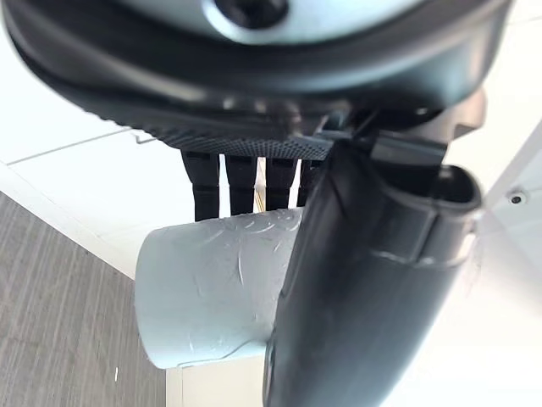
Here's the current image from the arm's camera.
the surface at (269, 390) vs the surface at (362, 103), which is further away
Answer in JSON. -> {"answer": "surface at (269, 390)"}
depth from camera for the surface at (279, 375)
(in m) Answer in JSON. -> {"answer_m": 0.080}
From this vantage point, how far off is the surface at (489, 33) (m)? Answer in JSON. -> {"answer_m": 0.044}
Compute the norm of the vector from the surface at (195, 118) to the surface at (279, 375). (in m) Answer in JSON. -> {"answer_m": 0.077}
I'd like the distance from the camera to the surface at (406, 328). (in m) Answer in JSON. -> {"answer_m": 0.061}
